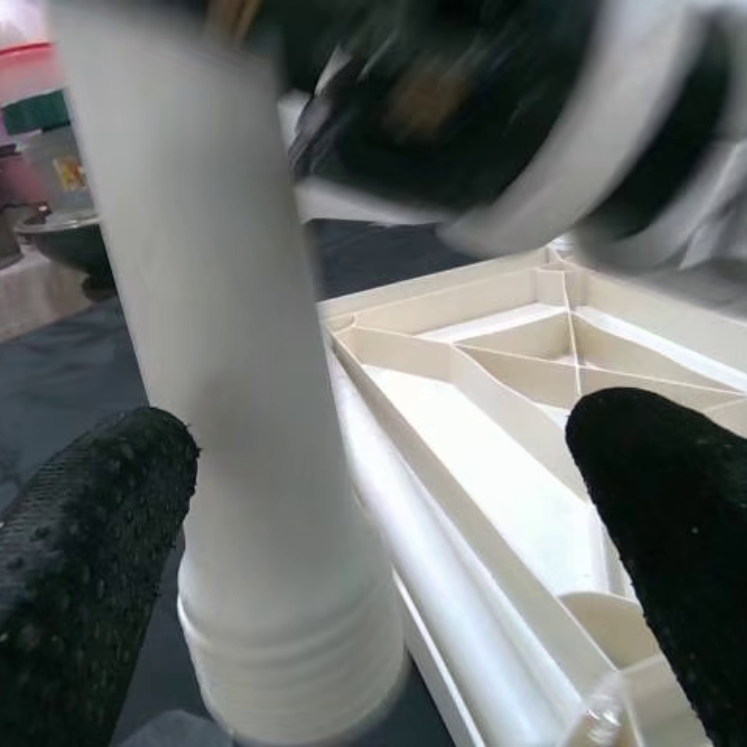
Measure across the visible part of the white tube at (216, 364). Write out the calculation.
Physical size: about 3.5 cm
Edges: (144, 380), (320, 342)
Size in pixels = sqrt((320 - 144)^2 + (380 - 342)^2) = 180 px
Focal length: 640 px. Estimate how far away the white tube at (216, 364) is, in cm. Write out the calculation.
Depth = focal length * physical size / size in pixels = 640 * 3.5 / 180 = 12.4 cm
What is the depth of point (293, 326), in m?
0.12
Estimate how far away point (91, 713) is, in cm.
6.5
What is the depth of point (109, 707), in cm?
6.9
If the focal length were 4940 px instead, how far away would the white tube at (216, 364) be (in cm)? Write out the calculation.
Depth = focal length * physical size / size in pixels = 4940 * 3.5 / 180 = 96.1 cm
